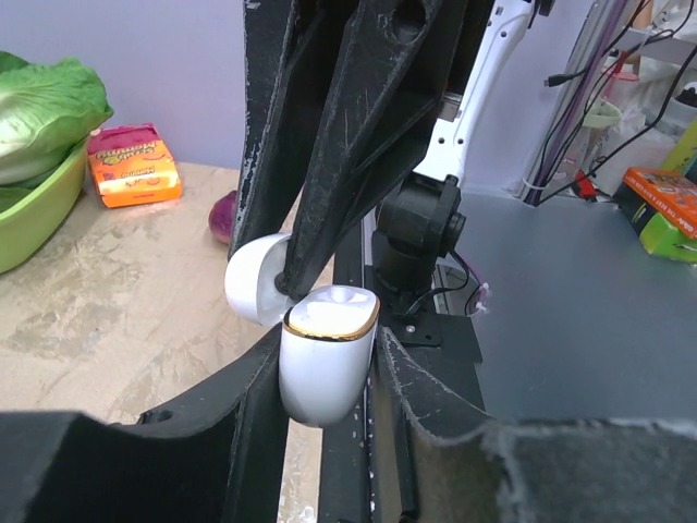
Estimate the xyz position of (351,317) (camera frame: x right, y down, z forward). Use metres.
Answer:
(-0.001, 0.014, 0.114)

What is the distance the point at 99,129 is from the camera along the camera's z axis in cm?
63.5

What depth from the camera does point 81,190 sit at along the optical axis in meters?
0.57

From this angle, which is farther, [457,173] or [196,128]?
[196,128]

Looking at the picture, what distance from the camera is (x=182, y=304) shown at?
0.45 meters

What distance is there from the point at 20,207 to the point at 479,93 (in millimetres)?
458

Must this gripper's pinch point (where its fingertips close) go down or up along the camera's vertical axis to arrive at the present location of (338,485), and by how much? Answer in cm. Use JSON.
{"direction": "down", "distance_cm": 15.0}

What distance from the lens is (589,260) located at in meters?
0.63

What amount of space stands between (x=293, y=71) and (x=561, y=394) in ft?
1.41

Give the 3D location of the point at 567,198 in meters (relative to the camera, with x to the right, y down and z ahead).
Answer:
(0.391, -0.122, 0.776)

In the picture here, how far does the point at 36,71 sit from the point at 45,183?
138 millimetres

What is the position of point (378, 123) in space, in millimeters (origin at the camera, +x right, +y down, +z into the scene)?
(7, -41, 122)

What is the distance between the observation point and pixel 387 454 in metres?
0.06

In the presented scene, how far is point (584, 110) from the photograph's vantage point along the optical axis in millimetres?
655

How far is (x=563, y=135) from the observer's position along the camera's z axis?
2.208 feet

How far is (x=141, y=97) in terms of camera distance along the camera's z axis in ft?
2.16

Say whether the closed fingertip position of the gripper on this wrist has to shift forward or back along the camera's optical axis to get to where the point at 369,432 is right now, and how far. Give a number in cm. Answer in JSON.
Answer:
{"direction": "forward", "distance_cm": 22.2}

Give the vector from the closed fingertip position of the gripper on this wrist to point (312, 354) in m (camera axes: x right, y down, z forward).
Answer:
(-0.003, -0.002, -0.043)

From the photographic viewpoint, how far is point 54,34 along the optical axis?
1.986ft

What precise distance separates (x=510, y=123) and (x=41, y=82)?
636 millimetres

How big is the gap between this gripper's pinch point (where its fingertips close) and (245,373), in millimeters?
56

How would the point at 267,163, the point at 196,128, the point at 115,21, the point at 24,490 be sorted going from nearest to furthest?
the point at 24,490 < the point at 267,163 < the point at 115,21 < the point at 196,128

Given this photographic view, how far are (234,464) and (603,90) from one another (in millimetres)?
874

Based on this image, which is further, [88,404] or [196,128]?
[196,128]

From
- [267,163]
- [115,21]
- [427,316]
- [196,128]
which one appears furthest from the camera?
[196,128]

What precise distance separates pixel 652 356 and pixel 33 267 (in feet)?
2.32

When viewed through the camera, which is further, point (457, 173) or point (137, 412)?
point (457, 173)
